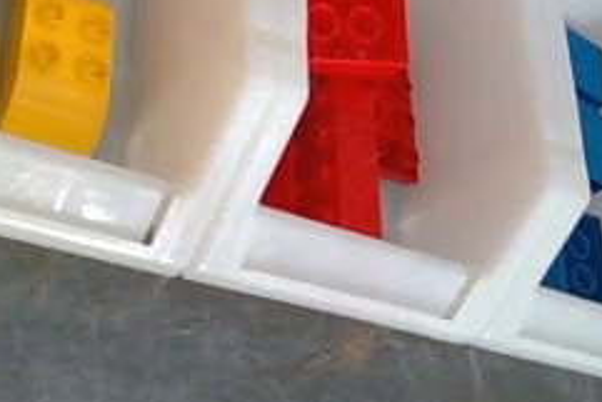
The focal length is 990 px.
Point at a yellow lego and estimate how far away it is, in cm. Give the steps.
Location: (63, 58)
Edges: (12, 60), (110, 77)
Span in the image = √((110 - 12)² + (77 - 60)²) = 99 px
True span ≈ 3.2 cm
Distance = focal length × true span / span in the image = 990 × 3.2 / 99 = 32.0 cm
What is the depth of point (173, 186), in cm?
28.8
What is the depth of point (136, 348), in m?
0.318
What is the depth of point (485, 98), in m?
0.361
